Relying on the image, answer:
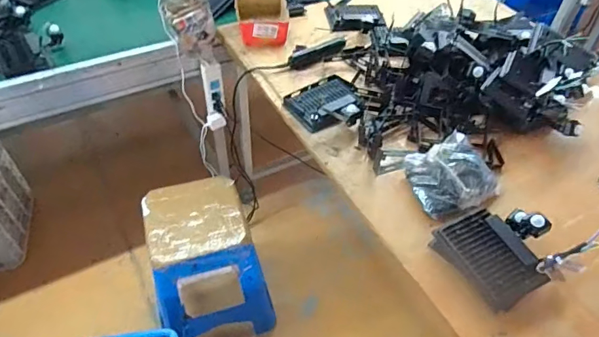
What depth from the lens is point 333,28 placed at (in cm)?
145.2

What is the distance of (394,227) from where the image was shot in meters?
0.885

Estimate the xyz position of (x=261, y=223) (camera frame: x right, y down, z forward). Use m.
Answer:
(-0.162, 0.237, 1.860)

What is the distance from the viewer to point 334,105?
1108 millimetres

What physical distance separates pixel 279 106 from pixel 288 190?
2.590ft

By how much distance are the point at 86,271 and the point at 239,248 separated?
2.864ft

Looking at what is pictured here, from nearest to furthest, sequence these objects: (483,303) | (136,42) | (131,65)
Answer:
1. (483,303)
2. (131,65)
3. (136,42)

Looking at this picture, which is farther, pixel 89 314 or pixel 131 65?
pixel 89 314

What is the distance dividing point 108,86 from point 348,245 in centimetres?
107.7

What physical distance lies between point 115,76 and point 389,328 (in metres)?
1.299

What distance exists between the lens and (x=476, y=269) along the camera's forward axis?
0.782 metres

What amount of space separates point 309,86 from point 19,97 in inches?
33.61

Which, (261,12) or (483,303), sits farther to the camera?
(261,12)

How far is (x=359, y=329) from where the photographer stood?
1.635 meters

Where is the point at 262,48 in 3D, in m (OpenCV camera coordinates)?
(-0.111, -0.364, 1.354)

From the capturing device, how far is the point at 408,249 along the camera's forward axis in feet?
2.812

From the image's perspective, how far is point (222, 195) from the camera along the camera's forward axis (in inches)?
51.63

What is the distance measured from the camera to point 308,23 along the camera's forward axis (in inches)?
58.18

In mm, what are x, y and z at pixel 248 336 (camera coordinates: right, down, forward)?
(-179, 591, 1508)

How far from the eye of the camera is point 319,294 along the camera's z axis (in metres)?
1.742

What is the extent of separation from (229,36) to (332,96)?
46.5 centimetres

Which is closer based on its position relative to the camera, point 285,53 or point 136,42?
point 285,53

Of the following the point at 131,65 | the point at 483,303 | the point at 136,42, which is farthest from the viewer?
the point at 136,42
